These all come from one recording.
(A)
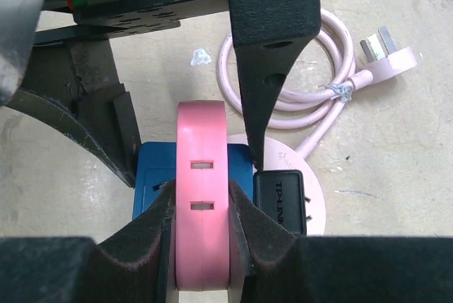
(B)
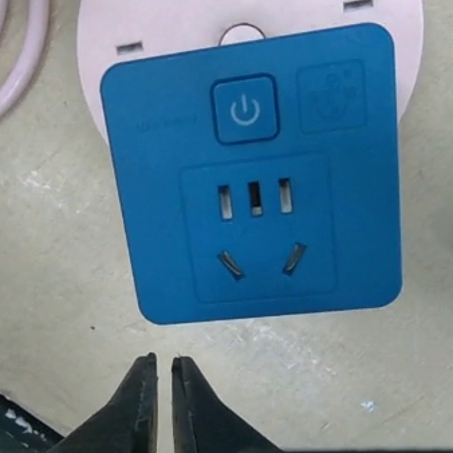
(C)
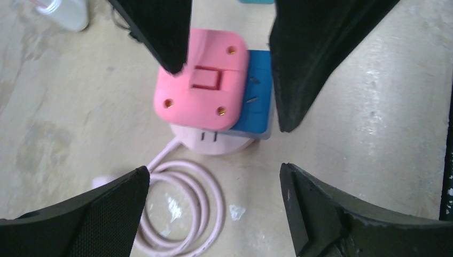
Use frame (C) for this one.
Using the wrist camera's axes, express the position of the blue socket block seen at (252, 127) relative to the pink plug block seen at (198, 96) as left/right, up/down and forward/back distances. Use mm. right by 35 mm / down by 19 mm / forward by 10 mm
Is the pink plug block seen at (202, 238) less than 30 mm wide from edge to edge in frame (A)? yep
